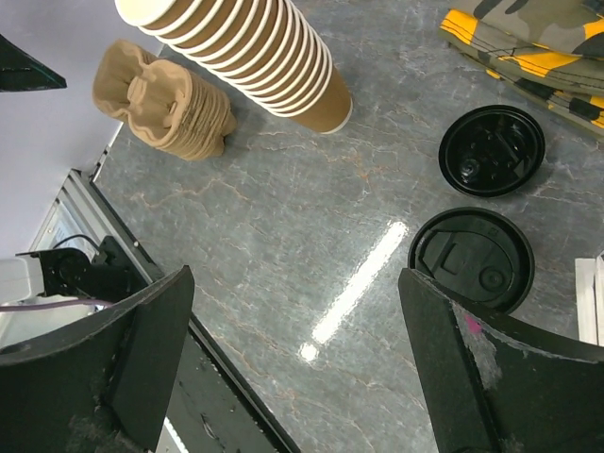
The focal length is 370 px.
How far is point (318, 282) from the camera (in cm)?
44.1
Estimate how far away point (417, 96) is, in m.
0.411
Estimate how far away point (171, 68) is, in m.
0.458
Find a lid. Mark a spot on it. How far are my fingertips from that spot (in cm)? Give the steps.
Where the fingertips would meet: at (295, 279), depth ≈ 14.9 cm
Lid: at (492, 151), depth ≈ 35.7 cm
Ahead = object depth - fingertip depth = 35.7 - 14.9 = 20.8 cm
Right of the fingertips ≈ 18.9 cm
Down from the fingertips ≈ -9.5 cm
Total distance = √(ahead² + right² + down²) = √(20.8² + 18.9² + (-9.5)²) = 29.7 cm
